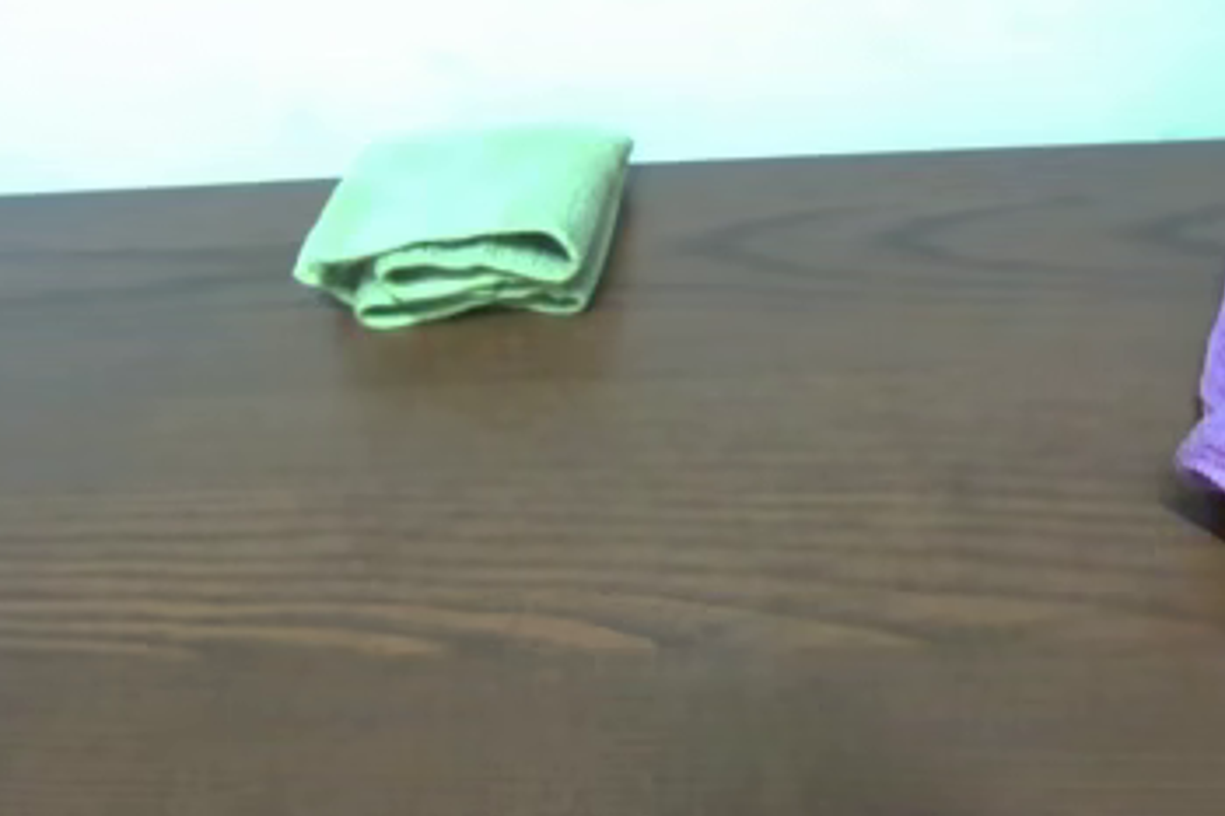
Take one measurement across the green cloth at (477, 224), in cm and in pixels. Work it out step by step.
Actual size ≈ 12.7 cm
Endpoints: (306, 238), (614, 214)
Size in the image = √((614 − 306)² + (238 − 214)²) = 309 px
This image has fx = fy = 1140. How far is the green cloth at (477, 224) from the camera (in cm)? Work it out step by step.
Distance = focal length × actual size / size in the image = 1140 × 12.7 / 309 = 46.9 cm
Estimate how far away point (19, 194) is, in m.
0.617
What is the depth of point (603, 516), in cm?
37.5
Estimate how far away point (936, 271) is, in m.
0.489
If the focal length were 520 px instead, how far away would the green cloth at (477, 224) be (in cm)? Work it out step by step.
Distance = focal length × actual size / size in the image = 520 × 12.7 / 309 = 21.4 cm
